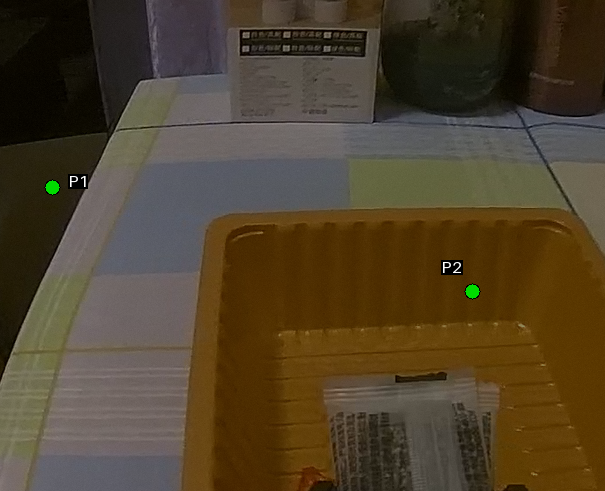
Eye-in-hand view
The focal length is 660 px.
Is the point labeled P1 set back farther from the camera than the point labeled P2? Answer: Yes.
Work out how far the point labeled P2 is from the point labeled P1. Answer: About 673 millimeters.
